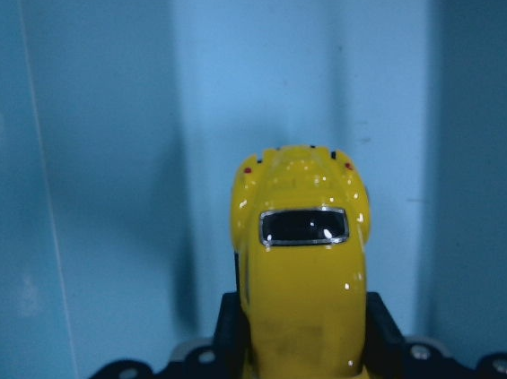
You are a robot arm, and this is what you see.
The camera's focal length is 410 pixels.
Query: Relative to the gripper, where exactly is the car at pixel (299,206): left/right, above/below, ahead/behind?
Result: Left 3 mm, up 49 mm and back 26 mm
